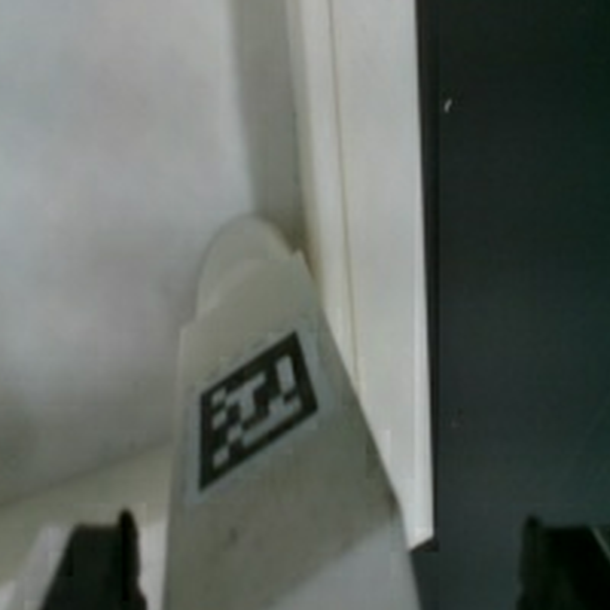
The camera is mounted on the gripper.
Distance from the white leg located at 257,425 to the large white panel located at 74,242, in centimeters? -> Around 8.3 cm
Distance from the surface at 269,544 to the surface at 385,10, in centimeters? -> Around 8.0 cm
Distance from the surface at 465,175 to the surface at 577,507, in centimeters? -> Around 9.6 cm
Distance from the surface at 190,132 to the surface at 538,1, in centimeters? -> Around 10.9 cm
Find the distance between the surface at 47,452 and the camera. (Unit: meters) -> Around 0.144 m
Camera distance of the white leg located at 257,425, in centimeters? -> Around 7.8 cm
